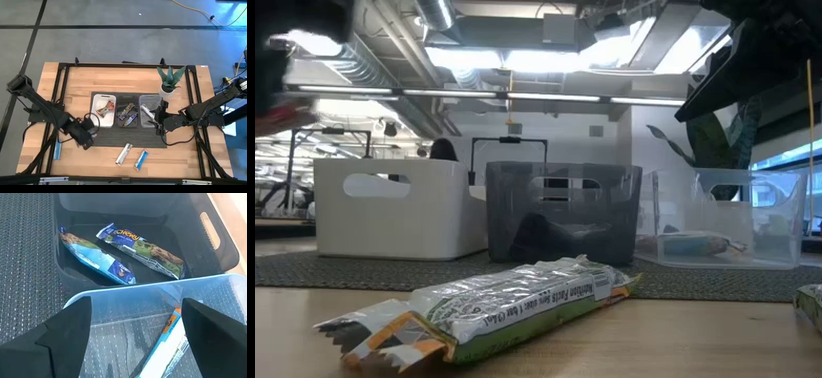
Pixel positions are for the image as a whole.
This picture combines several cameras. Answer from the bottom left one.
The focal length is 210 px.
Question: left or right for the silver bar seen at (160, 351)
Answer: right

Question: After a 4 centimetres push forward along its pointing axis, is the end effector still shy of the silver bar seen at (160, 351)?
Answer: yes

